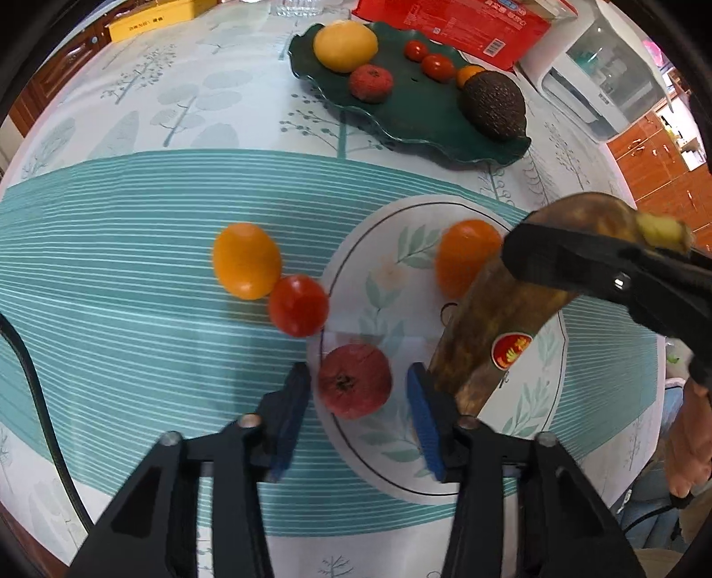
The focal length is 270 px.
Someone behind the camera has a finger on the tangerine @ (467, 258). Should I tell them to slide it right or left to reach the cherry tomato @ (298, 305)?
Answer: Left
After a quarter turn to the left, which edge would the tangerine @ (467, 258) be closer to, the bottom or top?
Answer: Top
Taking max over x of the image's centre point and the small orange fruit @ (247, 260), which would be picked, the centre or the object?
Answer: The centre
